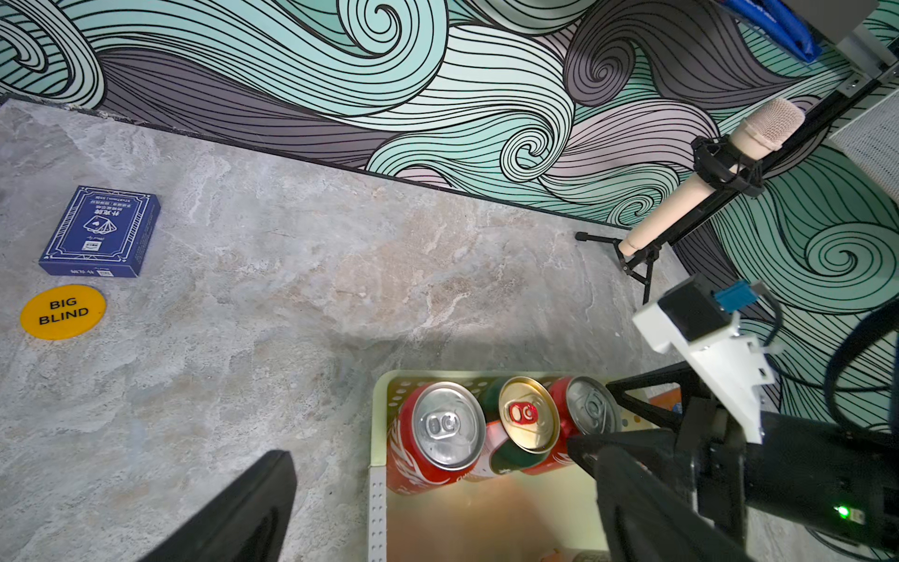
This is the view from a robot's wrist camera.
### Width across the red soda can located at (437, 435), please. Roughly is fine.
Approximately 7 cm.

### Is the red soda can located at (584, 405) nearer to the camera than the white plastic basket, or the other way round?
The red soda can.

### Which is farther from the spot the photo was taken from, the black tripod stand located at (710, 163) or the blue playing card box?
The black tripod stand.

